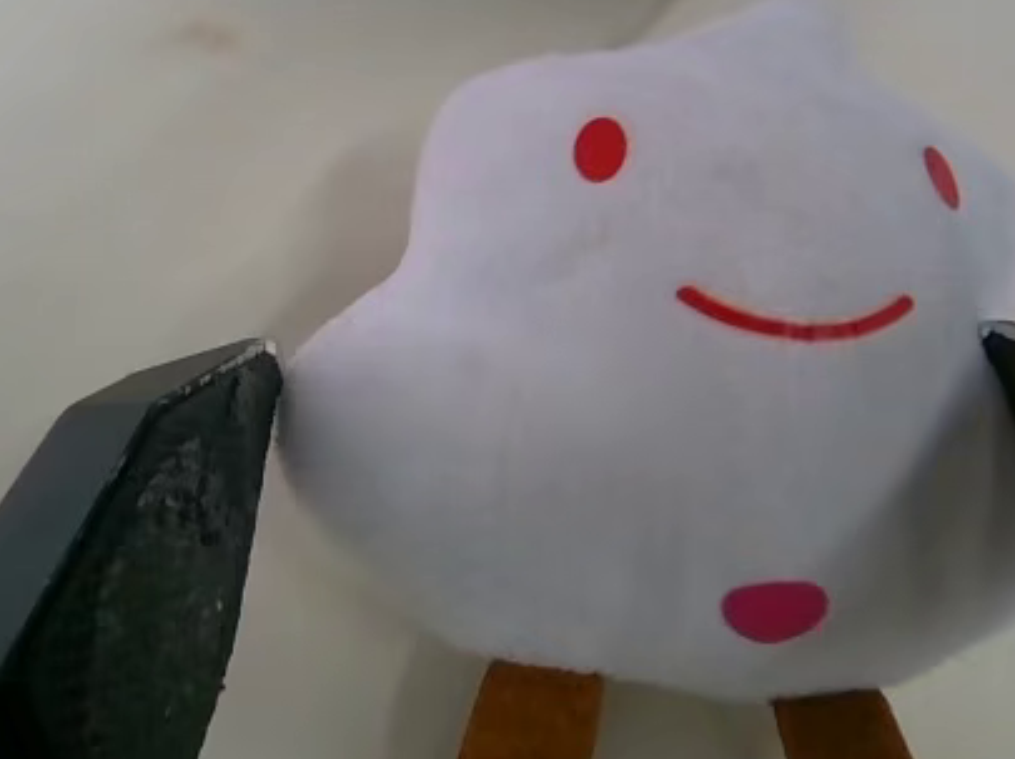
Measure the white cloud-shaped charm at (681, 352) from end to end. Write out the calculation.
Actual size ≈ 7.1 cm
Edge pixels: (288, 381), (976, 332)
Size in pixels = √((976 − 288)² + (381 − 332)²) = 690 px
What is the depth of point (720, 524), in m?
0.09
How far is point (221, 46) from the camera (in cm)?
16.4
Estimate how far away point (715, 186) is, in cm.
9.9
